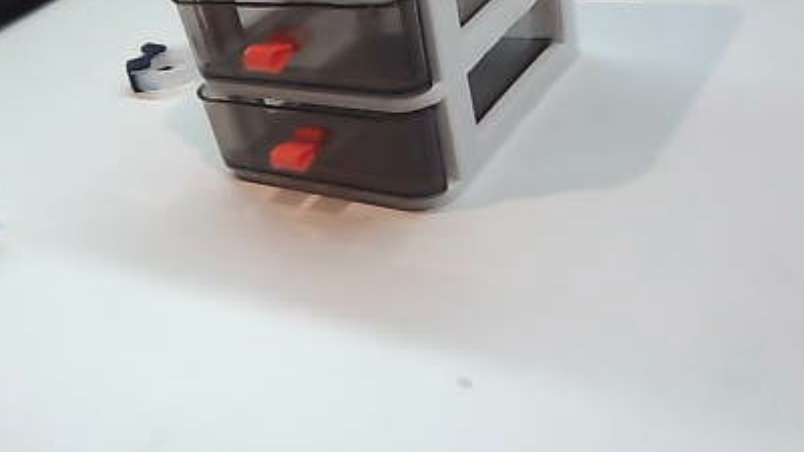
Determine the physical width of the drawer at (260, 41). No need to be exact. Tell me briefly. About 38 mm, judging by the image.
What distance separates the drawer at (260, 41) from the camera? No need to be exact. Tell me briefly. About 415 mm from the camera.
